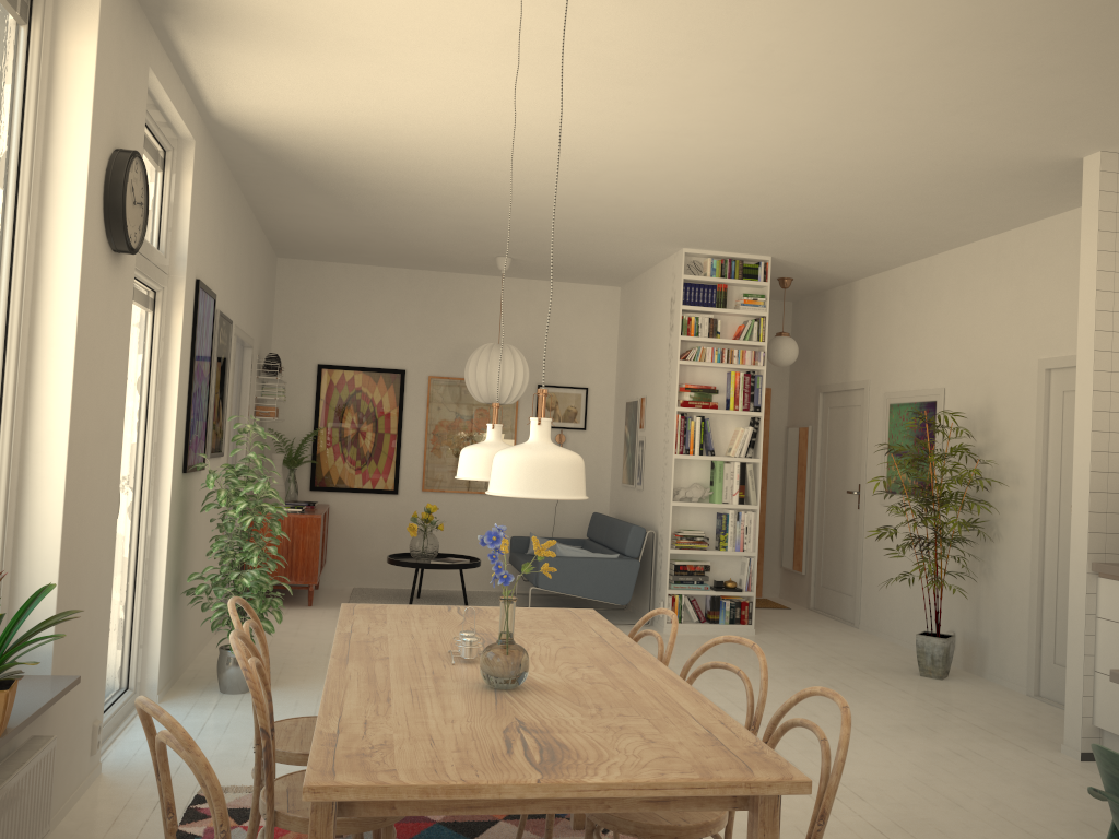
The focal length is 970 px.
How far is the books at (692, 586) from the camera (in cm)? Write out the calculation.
Edge pixels: (668, 585), (711, 587)
True span ~ 32.6 cm
Span in pixels = sqrt((711 - 668)**2 + (587 - 585)**2) = 43 px
Distance = focal length * true span / span in pixels = 970 * 32.6 / 43 = 735.4 cm
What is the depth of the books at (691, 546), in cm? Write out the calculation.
Edge pixels: (671, 547), (708, 547)
True span ~ 28.7 cm
Span in pixels = 708 - 671 = 37 px
Distance = focal length * true span / span in pixels = 970 * 28.7 / 37 = 752.4 cm
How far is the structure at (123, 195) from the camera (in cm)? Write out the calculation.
Edge pixels: (125, 149), (125, 253)
True span ~ 37.4 cm
Span in pixels = 253 - 149 = 104 px
Distance = focal length * true span / span in pixels = 970 * 37.4 / 104 = 348.8 cm
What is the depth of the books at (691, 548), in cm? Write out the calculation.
Edge pixels: (670, 548), (708, 548)
True span ~ 28.6 cm
Span in pixels = 708 - 670 = 38 px
Distance = focal length * true span / span in pixels = 970 * 28.6 / 38 = 730.1 cm
